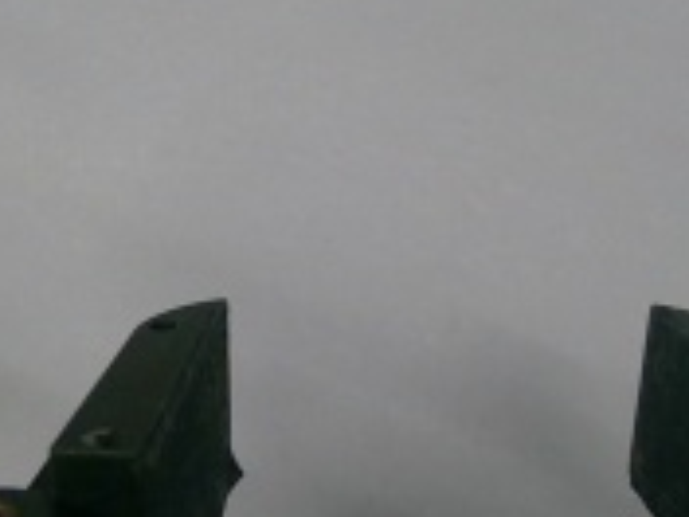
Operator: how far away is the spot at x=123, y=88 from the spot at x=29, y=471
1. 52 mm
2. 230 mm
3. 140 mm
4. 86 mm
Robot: 4
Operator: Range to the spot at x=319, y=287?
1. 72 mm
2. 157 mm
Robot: 2
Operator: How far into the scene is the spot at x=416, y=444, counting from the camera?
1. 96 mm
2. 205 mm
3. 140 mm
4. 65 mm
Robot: 3
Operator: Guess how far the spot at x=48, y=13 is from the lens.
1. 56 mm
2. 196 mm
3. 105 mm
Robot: 2
